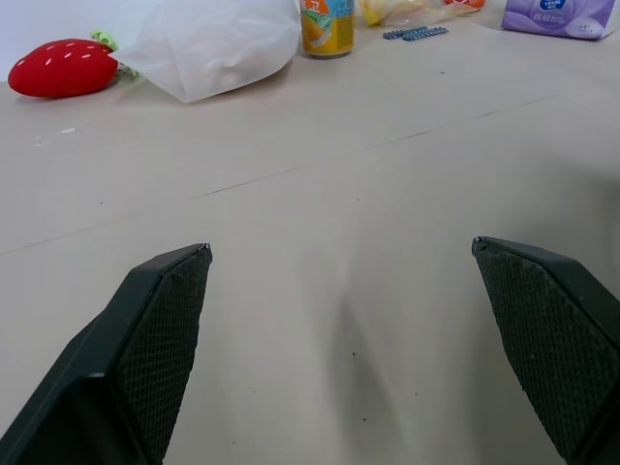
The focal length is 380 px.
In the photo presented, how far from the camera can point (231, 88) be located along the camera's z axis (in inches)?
14.15

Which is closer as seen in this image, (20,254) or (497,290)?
(497,290)

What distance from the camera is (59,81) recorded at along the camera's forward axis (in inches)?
15.49

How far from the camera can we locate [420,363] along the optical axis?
14.4 cm

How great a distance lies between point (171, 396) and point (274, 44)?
348mm

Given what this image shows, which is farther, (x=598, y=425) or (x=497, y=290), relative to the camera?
(x=497, y=290)

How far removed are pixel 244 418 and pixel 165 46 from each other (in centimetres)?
31.4

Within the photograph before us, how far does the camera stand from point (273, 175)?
257 millimetres

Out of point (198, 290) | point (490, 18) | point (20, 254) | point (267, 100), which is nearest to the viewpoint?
point (198, 290)

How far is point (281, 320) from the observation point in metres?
0.17

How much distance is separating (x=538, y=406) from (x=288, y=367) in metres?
0.09

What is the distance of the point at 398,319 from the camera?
160 mm

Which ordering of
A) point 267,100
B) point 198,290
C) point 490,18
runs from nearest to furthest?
point 198,290, point 267,100, point 490,18

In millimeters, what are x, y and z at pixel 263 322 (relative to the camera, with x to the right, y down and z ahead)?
(-20, 38, 163)

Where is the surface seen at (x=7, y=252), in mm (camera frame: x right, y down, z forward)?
(-174, 11, 217)

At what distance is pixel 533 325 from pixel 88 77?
1.520 ft

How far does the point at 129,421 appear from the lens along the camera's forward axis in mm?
59

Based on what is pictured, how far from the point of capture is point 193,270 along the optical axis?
89mm

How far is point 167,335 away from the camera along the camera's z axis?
0.07m

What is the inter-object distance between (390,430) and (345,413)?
0.054ft

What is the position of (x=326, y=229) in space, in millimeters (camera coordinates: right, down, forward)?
(9, -2, 209)

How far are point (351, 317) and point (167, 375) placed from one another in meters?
0.10

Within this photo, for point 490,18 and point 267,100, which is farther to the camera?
point 490,18
